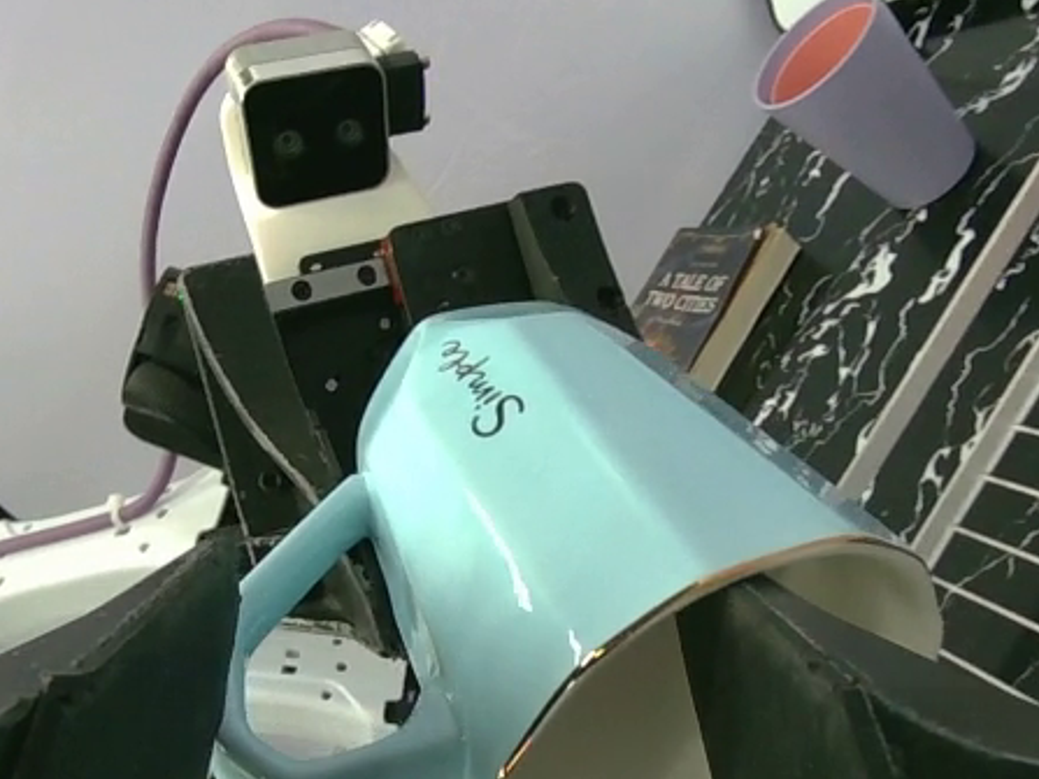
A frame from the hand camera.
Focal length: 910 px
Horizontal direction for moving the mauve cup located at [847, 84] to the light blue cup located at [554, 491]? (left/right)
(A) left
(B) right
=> (A)
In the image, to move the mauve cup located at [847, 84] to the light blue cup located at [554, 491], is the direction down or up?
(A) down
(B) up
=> (A)
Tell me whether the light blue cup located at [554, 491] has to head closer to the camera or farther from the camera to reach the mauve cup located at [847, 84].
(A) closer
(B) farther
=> (B)
